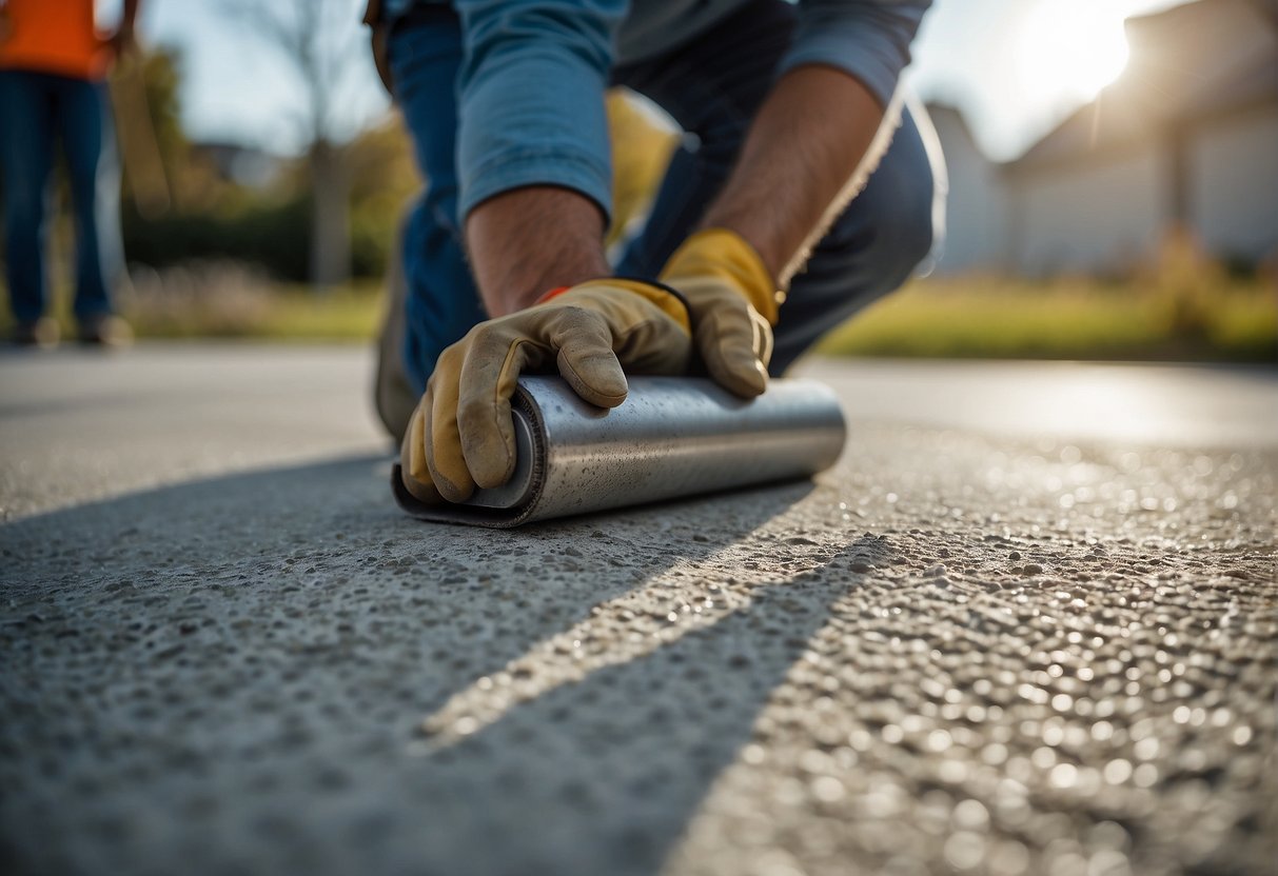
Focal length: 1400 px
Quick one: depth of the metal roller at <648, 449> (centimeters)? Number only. 87.1
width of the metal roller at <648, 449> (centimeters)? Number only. 7.6
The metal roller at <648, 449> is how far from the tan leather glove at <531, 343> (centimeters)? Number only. 10.1
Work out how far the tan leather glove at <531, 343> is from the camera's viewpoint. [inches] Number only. 32.9
